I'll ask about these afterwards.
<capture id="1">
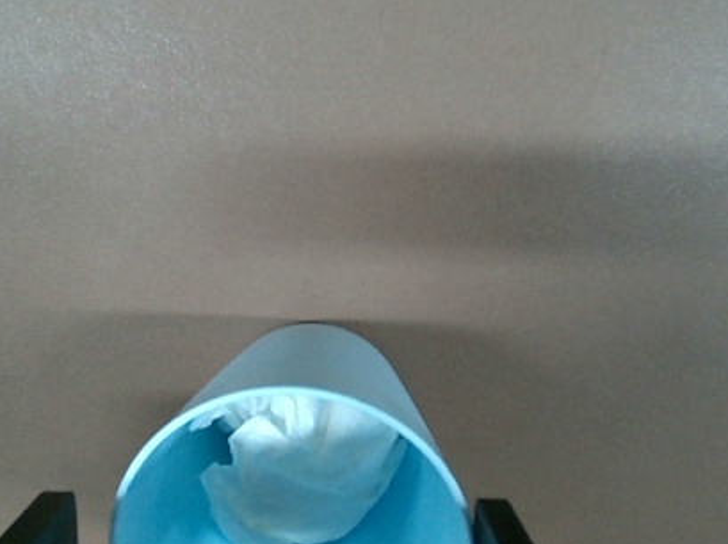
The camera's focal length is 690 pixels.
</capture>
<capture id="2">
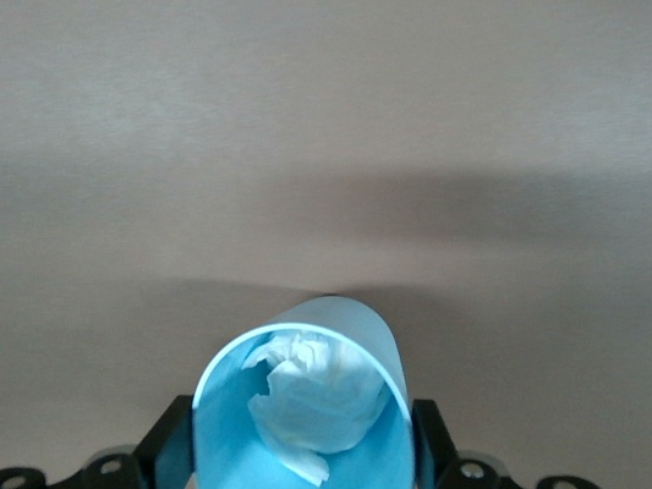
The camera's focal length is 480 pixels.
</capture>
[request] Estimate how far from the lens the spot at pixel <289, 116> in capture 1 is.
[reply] ~8.0 inches.
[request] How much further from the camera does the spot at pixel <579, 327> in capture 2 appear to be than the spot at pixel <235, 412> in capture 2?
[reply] ~1.8 inches.
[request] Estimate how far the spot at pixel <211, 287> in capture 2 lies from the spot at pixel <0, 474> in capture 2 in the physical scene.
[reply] ~4.7 inches.
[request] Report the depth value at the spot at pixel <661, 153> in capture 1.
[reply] ~8.3 inches.
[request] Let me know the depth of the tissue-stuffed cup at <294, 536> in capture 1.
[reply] ~7.5 inches.
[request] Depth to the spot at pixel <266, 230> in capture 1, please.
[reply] ~8.3 inches.
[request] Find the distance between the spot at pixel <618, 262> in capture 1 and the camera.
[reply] ~8.6 inches.
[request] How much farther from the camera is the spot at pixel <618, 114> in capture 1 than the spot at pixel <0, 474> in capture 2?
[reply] 4.2 inches.
